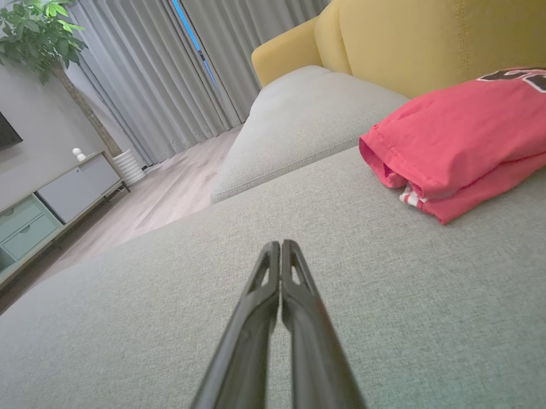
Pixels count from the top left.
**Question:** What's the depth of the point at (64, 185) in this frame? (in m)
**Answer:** Its depth is about 2.331 m.

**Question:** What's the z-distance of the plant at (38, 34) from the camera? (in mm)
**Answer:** 2590 mm or so.

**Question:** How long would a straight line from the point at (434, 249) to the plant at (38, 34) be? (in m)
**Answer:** It comes to 3.642 m.

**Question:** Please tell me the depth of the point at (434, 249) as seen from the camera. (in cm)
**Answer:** It's about 20.1 cm away.

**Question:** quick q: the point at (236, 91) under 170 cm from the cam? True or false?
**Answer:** False.

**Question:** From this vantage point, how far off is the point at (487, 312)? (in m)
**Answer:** Roughly 0.153 m from the viewpoint.

